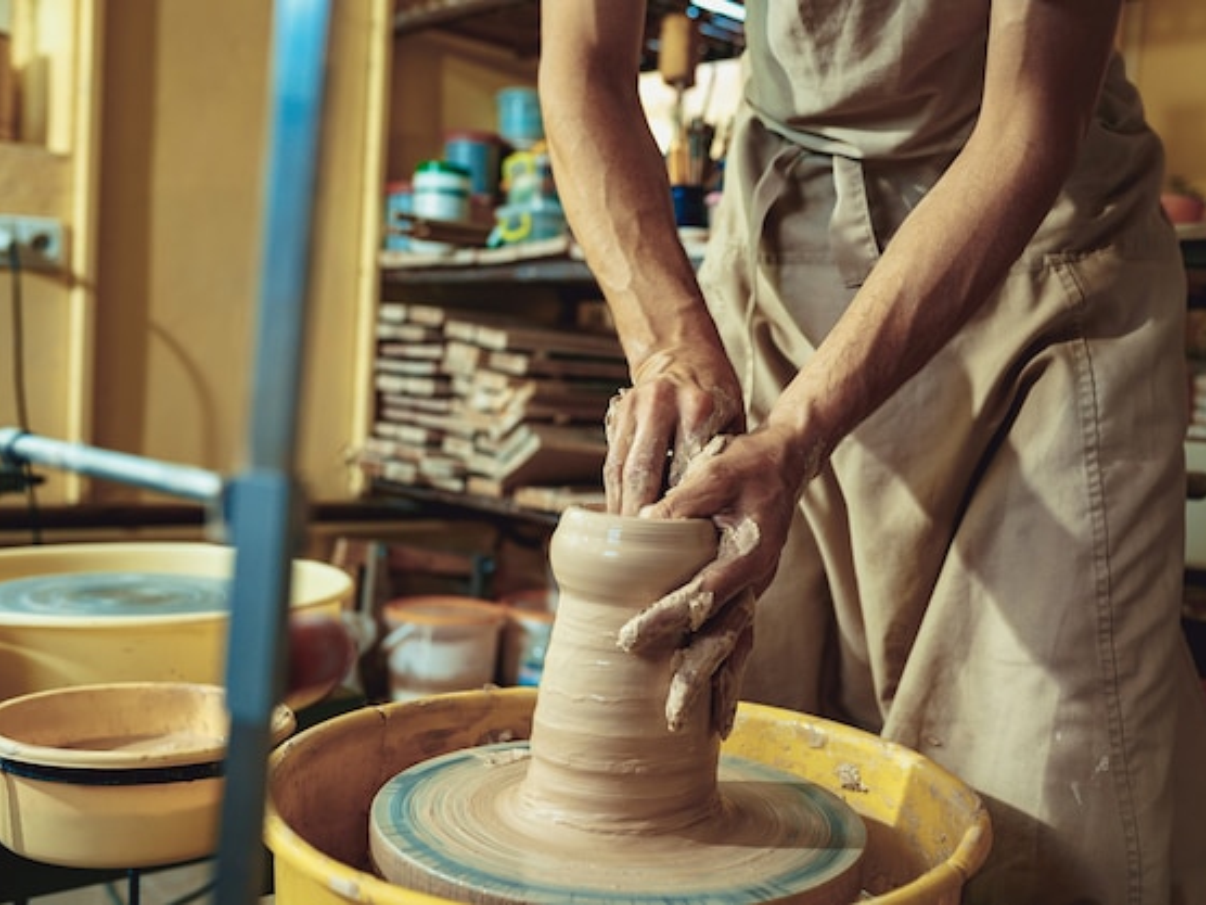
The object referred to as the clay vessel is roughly 0.5 feet long.
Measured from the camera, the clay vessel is 3.2 feet away.
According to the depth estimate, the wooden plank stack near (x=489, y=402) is 8.7 feet from the camera.
